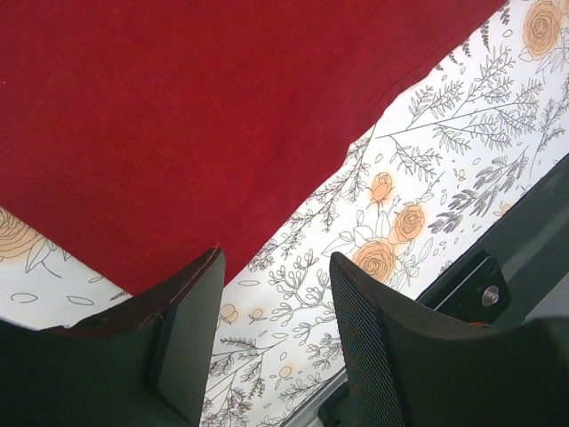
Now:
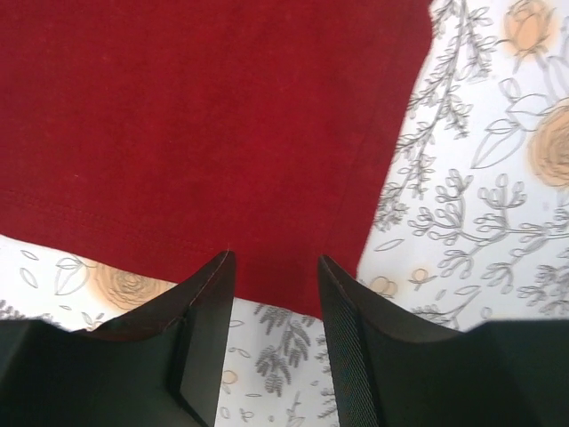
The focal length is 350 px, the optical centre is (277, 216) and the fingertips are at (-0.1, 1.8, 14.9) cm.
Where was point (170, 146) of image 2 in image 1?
[129, 119]
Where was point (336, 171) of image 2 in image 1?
[245, 213]
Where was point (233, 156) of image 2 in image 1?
[176, 159]
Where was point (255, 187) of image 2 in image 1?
[179, 193]
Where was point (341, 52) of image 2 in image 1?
[293, 139]
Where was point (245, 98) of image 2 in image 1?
[212, 124]
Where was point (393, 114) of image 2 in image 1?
[299, 195]
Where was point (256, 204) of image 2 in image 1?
[173, 206]
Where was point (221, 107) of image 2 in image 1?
[191, 118]
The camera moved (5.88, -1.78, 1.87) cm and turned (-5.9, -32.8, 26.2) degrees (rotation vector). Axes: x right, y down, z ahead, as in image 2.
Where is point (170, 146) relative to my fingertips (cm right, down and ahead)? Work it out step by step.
In image 1: (129, 119)
Lens distortion: small
Corrected for the turn = (129, 119) rotated by (5.9, 32.8, -26.2) degrees = (297, 118)
Shift in x = 297 - 170 = 127 px
Pixels from centre = 297 - 277 = 20 px
Depth = (focal length * move right - pixels from centre * move ahead) / shift = (350 * 5.88 - 20 * 1.87) / 127 = (2058 - 37.4) / 127 = 2020.6 / 127 = 15.9 cm
Right of the camera = (x - centre x) * depth / focal length = (170 - 277) * 15.9 / 350 = -4.9 cm
Down from the camera = (y - centre y) * depth / focal length = (146 - 216) * 15.9 / 350 = -3.2 cm
Offset = (right, down, depth) - fingertips = (-4.9, -3.2, 15.9) - (-0.1, 1.8, 14.9) = (-4.8, -5.0, 1.0) cm
Is that point where the fingertips would close? no
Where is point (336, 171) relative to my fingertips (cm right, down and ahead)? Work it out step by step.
In image 1: (245, 213)
Lens distortion: small
Corrected for the turn = (245, 213) rotated by (5.9, 32.8, -26.2) degrees = (445, 141)
Shift in x = 445 - 336 = 109 px
Pixels from centre = 445 - 277 = 168 px
Depth = (focal length * move right - pixels from centre * move ahead) / shift = (350 * 5.88 - 168 * 1.87) / 109 = (2058 - 314.16) / 109 = 1743.84 / 109 = 16.0 cm
Right of the camera = (x - centre x) * depth / focal length = (336 - 277) * 16.0 / 350 = 2.7 cm
Down from the camera = (y - centre y) * depth / focal length = (171 - 216) * 16.0 / 350 = -2.1 cm
Offset = (right, down, depth) - fingertips = (2.7, -2.1, 16.0) - (-0.1, 1.8, 14.9) = (2.8, -3.9, 1.1) cm
Is that point where the fingertips would close? no
